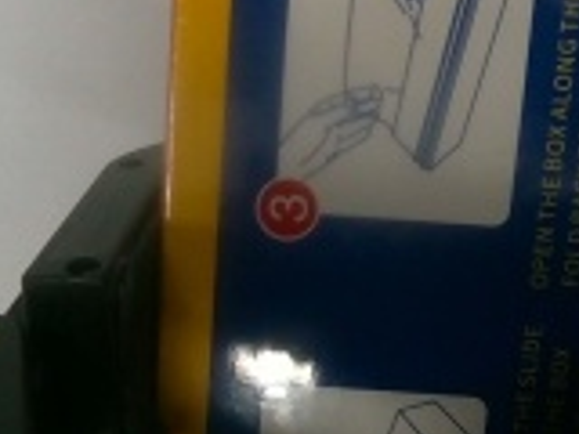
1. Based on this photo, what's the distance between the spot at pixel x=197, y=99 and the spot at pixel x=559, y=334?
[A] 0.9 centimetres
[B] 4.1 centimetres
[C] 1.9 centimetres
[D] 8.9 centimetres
B
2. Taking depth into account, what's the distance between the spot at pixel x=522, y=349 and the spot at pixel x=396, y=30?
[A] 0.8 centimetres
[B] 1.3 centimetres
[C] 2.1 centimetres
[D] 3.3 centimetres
D
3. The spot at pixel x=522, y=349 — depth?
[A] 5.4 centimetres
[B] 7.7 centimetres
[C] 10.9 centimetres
B
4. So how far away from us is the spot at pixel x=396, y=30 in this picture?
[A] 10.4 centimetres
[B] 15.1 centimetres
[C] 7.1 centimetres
C
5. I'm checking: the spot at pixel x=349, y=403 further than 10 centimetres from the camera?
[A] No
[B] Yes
A
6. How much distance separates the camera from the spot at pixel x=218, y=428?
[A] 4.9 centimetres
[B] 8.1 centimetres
B
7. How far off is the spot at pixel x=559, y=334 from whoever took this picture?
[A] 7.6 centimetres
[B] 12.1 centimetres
A
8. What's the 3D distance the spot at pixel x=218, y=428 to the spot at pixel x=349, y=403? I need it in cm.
1.3 centimetres
